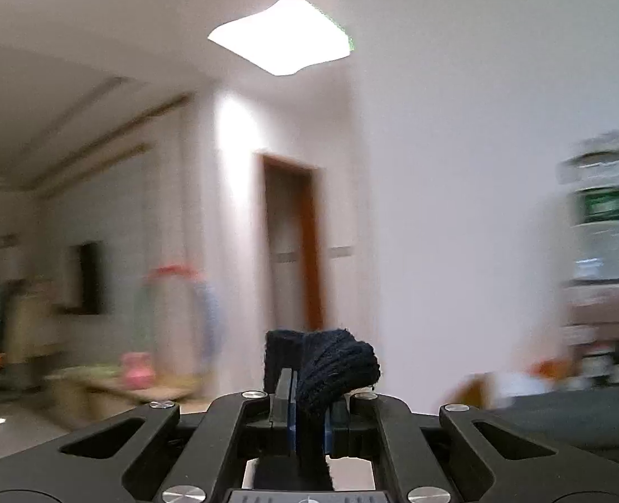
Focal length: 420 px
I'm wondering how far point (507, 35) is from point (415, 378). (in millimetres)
1074
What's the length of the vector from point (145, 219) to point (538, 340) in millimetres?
2835
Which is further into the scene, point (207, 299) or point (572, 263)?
point (207, 299)
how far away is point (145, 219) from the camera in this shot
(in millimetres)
3063
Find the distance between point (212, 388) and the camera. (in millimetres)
2728
